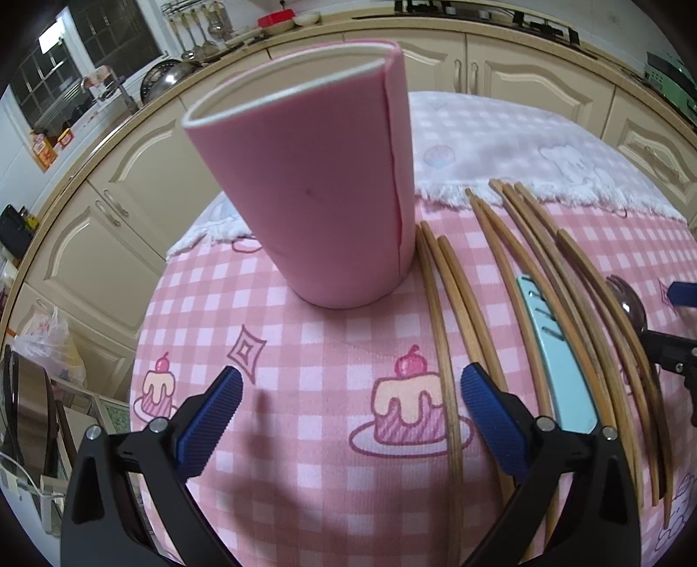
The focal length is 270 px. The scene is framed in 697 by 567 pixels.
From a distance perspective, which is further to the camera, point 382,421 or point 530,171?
point 530,171

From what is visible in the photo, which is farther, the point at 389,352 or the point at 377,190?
the point at 389,352

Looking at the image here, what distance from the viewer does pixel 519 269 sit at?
0.426ft

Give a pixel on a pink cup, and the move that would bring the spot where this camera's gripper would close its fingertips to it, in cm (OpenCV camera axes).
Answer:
(314, 192), offset (-1.1, -6.4, -5.6)

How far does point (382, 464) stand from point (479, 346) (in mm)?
71

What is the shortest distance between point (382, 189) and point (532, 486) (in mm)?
99

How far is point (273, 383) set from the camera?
128 millimetres

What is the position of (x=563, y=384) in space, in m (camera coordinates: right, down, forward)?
(0.103, 0.045, 0.094)

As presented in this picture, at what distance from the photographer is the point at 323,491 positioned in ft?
0.319

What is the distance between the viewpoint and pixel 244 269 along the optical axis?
0.552 ft

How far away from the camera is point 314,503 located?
0.310ft

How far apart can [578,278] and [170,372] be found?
0.264 m

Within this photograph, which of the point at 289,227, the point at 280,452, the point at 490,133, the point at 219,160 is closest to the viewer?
the point at 219,160

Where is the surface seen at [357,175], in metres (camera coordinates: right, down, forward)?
(0.002, -0.034, 0.074)

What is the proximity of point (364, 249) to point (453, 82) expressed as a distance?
2.573ft

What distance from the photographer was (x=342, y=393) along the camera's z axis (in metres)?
0.120

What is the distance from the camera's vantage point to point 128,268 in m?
0.766

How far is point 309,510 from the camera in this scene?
0.304ft
